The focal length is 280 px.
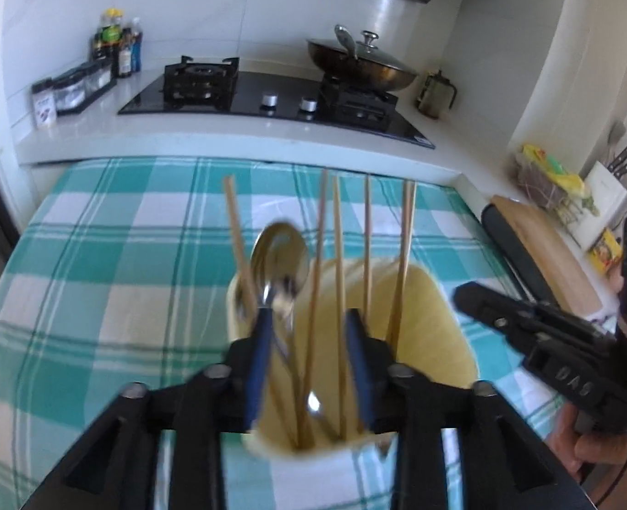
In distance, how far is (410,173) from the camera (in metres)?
0.583

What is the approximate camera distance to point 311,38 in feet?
2.554

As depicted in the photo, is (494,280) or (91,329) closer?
(91,329)

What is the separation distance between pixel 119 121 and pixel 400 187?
1.963ft

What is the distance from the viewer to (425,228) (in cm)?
49.4

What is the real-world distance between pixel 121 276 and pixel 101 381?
133 mm

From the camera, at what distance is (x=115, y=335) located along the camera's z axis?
23.6 cm

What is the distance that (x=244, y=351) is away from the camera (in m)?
0.090

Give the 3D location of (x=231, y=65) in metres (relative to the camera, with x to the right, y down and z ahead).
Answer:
(-0.224, -0.517, 0.626)

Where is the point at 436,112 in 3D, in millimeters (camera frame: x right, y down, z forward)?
(482, -548, 921)

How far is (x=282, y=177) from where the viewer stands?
482mm

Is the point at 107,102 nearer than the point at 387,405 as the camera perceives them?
No

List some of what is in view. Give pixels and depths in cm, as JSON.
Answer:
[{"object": "white counter", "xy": [226, 137], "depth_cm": 45.4}]

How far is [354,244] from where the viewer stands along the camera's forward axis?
0.415 m

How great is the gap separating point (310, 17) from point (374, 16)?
23.4 centimetres

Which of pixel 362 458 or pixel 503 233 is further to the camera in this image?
pixel 503 233

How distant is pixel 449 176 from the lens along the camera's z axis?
60.2cm

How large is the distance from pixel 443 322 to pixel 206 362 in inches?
8.63
